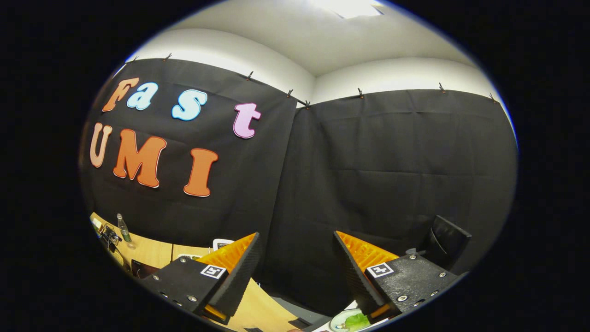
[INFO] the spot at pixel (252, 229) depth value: 898 mm
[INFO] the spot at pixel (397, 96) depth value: 613 mm
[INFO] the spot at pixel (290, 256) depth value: 809 mm
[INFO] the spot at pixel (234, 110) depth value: 781 mm
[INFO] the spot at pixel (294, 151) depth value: 1031 mm
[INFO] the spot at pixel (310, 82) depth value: 1884 mm
